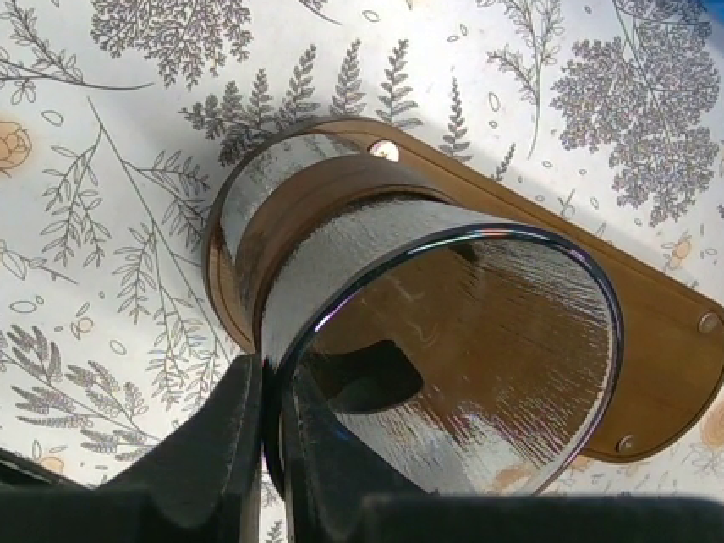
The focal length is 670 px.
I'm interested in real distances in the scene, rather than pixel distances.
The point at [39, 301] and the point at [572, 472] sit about 321 mm from each other.
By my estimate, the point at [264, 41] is 236 mm from the camera.
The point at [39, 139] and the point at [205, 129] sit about 57 mm from each other.
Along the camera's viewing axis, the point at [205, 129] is 238 mm out.
